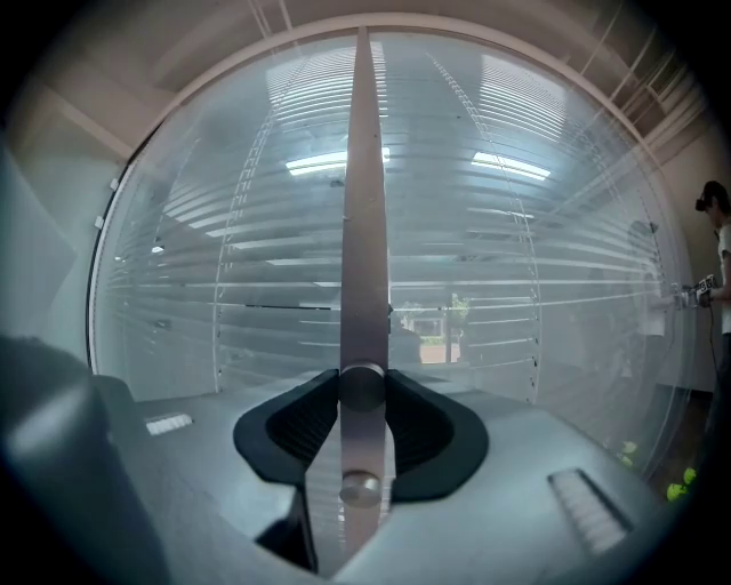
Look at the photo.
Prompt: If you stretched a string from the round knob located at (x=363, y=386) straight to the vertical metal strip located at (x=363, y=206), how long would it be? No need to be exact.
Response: 0.12 meters

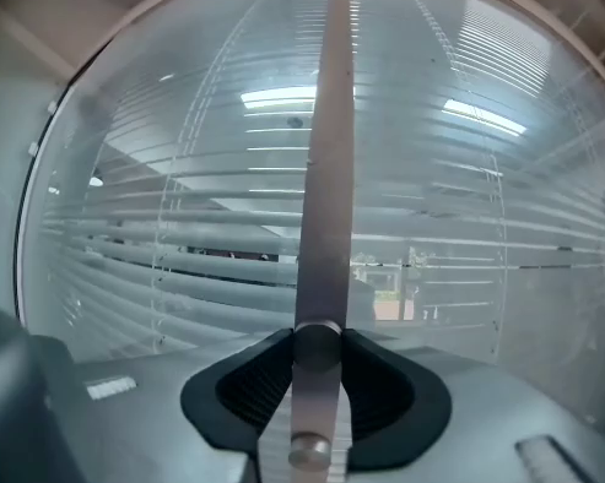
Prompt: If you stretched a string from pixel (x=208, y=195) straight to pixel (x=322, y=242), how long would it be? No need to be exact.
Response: 0.13 meters

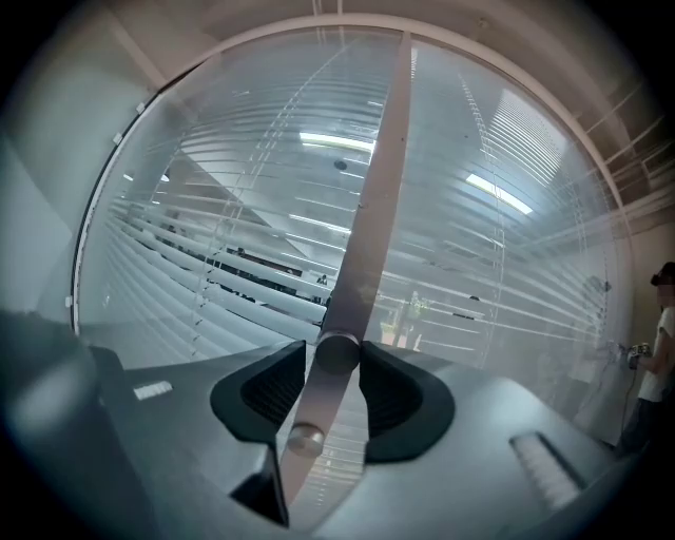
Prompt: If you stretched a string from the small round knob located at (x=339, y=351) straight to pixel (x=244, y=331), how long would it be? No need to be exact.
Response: 0.11 meters

